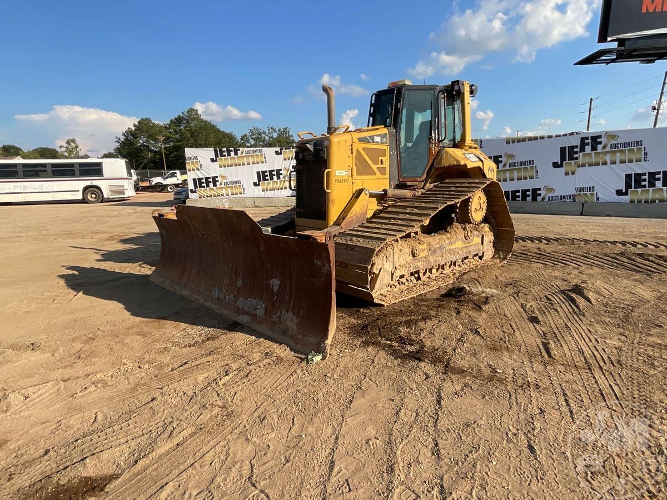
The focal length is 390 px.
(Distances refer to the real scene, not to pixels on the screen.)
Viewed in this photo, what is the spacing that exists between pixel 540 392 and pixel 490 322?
1427 millimetres

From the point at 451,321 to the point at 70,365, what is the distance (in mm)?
3859

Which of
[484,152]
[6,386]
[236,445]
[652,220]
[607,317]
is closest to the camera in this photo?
[236,445]

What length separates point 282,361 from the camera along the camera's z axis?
3609mm

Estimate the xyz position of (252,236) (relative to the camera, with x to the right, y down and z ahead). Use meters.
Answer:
(-0.93, -0.15, 4.52)

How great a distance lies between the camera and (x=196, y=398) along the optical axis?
10.1 ft

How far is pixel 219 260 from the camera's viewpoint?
5203 mm

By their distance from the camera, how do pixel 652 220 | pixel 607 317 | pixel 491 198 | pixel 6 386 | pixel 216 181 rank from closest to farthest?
pixel 6 386 → pixel 607 317 → pixel 491 198 → pixel 652 220 → pixel 216 181

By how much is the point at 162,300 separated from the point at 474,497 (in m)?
4.65

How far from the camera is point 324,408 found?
290cm

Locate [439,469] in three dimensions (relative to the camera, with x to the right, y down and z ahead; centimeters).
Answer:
(62, 127, 228)

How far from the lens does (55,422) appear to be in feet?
9.23

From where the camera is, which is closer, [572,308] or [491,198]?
[572,308]

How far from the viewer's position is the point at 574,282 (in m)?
5.85

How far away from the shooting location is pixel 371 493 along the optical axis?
6.98ft

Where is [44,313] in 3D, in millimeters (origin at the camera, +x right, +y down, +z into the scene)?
(-3691, 813, 5031)

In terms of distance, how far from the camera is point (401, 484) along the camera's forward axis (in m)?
2.18

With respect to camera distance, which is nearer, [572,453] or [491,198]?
[572,453]

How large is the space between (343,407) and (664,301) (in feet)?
15.0

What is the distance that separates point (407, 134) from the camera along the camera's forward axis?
6.14 metres

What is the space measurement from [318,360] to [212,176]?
1756 centimetres

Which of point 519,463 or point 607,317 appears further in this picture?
point 607,317

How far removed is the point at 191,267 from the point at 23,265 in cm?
439
